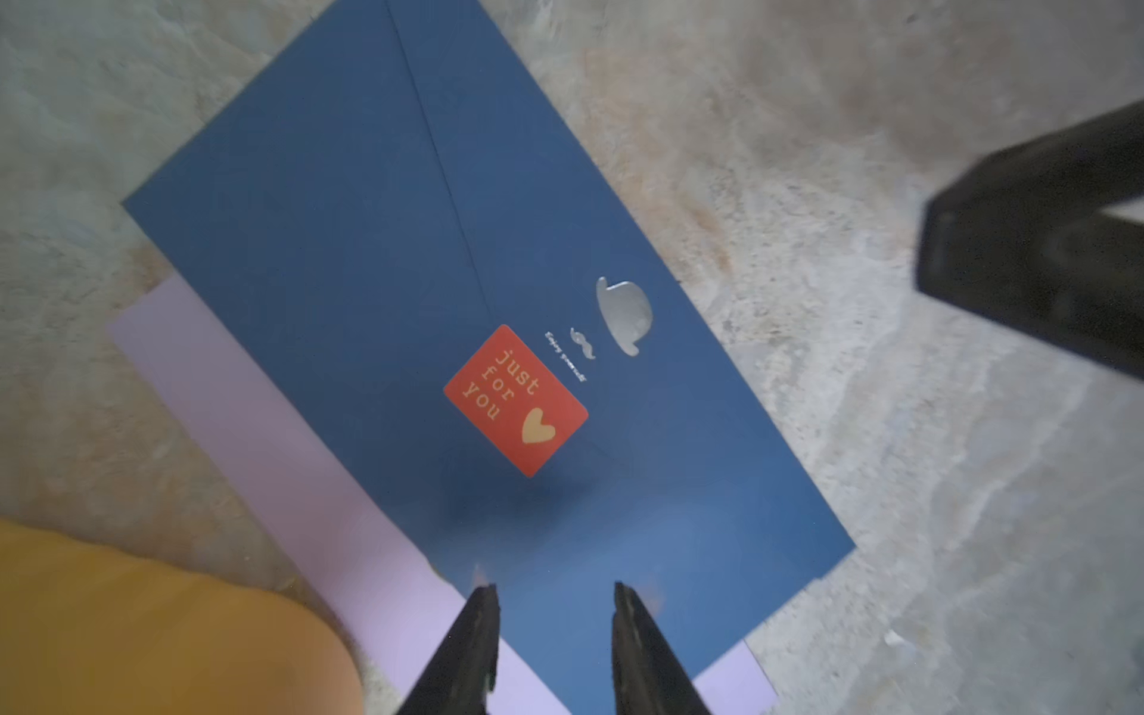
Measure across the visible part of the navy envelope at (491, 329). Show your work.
True size ~ 22.0 cm
Opposite edges: (268, 67), (748, 631)
Size in the image = sqrt((748 - 268)**2 + (631 - 67)**2) = 741 px
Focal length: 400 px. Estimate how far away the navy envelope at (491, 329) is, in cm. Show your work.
Distance from the camera = focal length * true size / size in the image = 400 * 22.0 / 741 = 11.9 cm
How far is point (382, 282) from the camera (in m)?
0.118
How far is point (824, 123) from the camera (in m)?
0.118
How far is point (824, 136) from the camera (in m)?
0.118
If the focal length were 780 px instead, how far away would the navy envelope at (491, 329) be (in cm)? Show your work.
Distance from the camera = focal length * true size / size in the image = 780 * 22.0 / 741 = 23.2 cm
